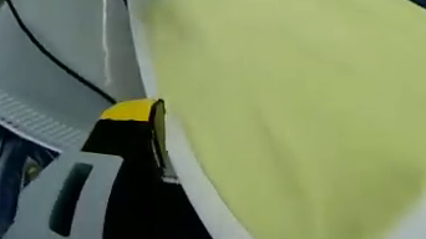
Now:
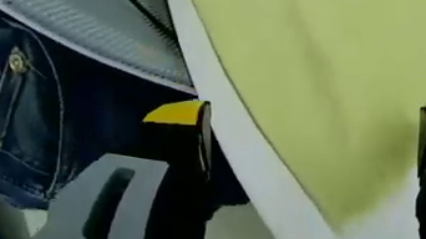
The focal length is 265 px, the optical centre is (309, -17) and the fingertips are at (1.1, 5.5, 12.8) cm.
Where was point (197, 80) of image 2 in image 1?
[177, 172]
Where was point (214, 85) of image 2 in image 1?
[194, 179]
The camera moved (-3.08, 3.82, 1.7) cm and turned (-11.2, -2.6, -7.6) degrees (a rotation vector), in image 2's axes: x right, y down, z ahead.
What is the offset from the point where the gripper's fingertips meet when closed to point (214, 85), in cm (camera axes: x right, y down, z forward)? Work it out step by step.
Match in image 1: (194, 179)
Lens distortion: too large to triangulate
Depth ~ 14.8 cm
Right of the camera ~ -5.9 cm
Down from the camera ~ 6.3 cm
From the fingertips = (right, down, depth) - fingertips = (-5.9, 6.3, 14.8) - (1.1, 5.5, 12.8) = (-7.0, 0.8, 2.0) cm
Between the fingers? no
